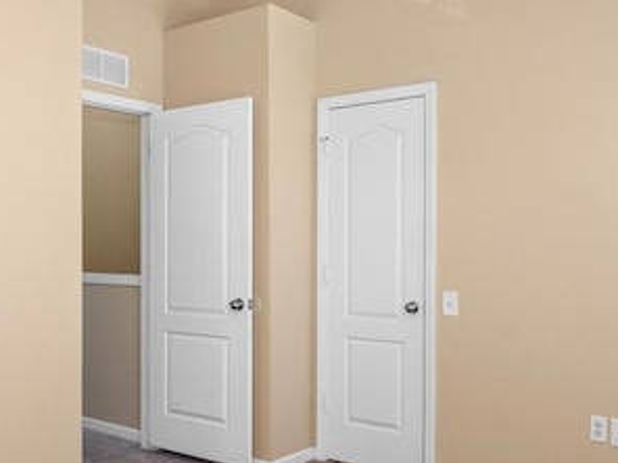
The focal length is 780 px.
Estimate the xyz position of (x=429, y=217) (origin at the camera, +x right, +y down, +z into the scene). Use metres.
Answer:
(0.62, -0.07, 4.12)

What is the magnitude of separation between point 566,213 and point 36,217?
243 centimetres

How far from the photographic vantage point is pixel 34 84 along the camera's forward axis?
342 cm

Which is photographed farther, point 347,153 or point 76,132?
point 347,153

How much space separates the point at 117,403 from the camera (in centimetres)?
495

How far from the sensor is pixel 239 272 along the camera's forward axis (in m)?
4.22

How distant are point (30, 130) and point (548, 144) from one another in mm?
2391

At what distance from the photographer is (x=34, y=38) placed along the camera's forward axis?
135 inches

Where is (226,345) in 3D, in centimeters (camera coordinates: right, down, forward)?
(-46, 63, 427)

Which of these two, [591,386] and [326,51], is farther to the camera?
[326,51]

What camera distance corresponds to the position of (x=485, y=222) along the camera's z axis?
395 centimetres

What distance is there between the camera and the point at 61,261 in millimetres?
3533

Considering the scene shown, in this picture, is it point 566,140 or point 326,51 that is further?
point 326,51

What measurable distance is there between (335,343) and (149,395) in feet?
3.85

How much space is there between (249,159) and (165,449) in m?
1.80

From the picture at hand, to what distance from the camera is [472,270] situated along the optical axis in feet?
13.1

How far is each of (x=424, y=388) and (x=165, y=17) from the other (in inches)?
103

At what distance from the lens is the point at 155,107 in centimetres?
456

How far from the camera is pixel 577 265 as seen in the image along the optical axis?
3686 mm

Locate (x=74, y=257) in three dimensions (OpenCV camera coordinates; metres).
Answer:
(-1.11, 0.12, 3.60)

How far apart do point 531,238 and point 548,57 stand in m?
0.86
